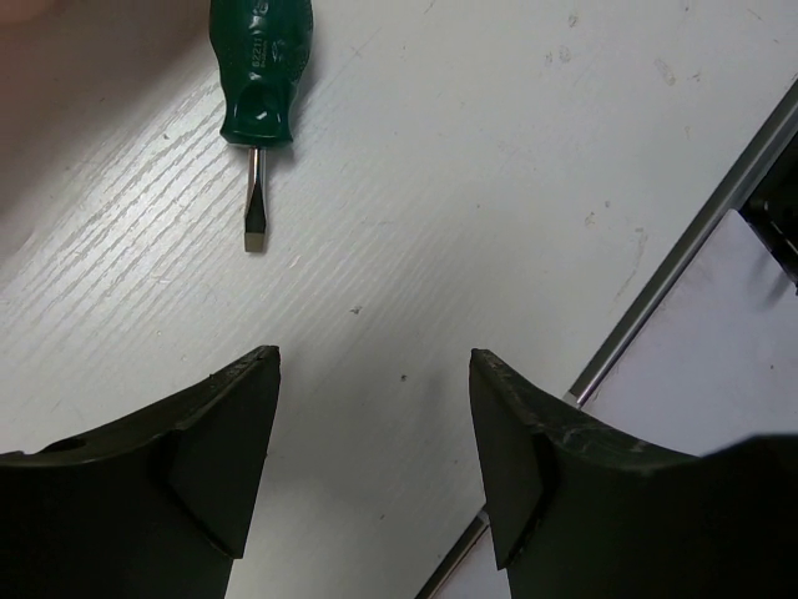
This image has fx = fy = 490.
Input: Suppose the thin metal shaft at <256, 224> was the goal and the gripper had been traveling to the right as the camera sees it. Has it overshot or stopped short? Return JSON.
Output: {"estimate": "overshot"}
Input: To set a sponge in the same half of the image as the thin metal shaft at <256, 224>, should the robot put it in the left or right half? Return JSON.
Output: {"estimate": "left"}
